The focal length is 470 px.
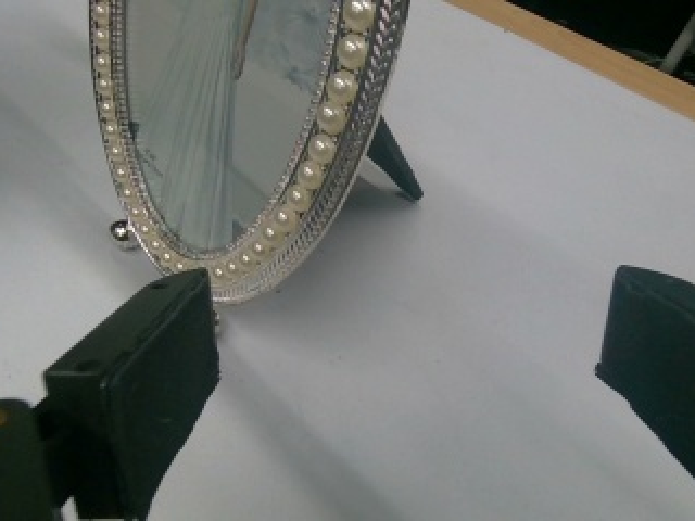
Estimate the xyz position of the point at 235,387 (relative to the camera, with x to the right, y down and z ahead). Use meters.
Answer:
(-0.039, 0.044, 0.166)

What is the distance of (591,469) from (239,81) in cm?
17.2

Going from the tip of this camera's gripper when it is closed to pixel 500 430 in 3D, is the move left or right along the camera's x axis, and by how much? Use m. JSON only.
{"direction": "right", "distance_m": 0.041}

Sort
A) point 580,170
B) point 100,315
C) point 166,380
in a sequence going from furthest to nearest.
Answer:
point 580,170 → point 100,315 → point 166,380

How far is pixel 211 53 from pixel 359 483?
141mm

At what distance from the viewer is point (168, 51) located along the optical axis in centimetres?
15.6

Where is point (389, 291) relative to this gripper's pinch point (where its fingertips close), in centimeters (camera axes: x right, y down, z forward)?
(0.4, 0.7, 8.5)

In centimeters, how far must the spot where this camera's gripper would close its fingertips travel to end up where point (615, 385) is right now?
4.8

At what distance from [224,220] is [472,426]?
11.0 centimetres

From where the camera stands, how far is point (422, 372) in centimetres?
17.6

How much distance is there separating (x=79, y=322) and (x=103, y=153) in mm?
96

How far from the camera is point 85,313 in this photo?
0.178 metres

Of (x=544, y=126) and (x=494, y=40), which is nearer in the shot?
(x=544, y=126)

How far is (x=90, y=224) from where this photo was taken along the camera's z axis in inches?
8.06

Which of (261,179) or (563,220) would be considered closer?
(261,179)

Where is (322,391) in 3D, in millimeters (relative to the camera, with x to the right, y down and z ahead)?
(-9, 47, 168)

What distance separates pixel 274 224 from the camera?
0.437 feet

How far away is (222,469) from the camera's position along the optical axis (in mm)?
149

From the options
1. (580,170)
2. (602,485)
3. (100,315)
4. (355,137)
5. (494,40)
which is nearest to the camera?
(355,137)

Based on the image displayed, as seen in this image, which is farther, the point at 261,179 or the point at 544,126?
the point at 544,126

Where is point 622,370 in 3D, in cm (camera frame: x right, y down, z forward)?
(5.2, 2.1, 8.7)

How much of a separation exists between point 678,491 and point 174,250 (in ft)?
0.643

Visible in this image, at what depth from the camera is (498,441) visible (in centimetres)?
16.2

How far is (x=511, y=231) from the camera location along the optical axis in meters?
0.226

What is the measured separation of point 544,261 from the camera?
0.216 m

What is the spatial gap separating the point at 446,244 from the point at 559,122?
13.5 centimetres

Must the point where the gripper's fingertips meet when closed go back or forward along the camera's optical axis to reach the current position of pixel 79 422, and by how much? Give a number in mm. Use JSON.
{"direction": "back", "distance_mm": 49}
